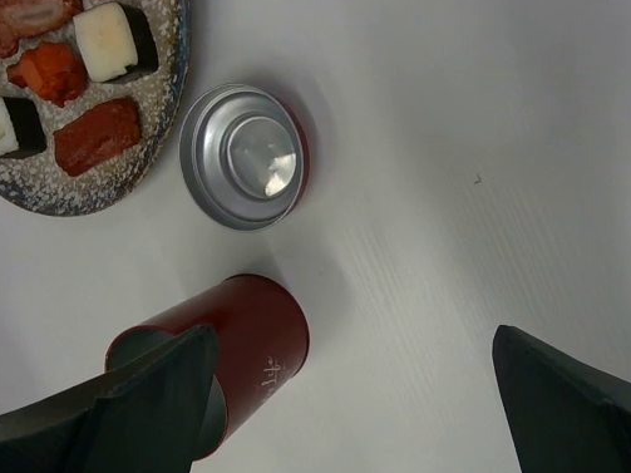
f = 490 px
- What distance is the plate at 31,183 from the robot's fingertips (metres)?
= 0.357
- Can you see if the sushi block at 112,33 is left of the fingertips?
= yes
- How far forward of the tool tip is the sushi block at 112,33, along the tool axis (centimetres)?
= 22.3
